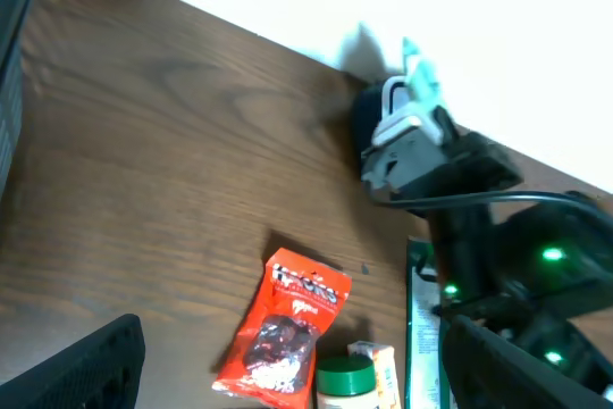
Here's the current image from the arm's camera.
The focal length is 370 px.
How far is the red bag near (267, 374) from the end effector fingertips?
1) 3.079 m
2) 1.429 m
3) 0.308 m
4) 0.663 m

3

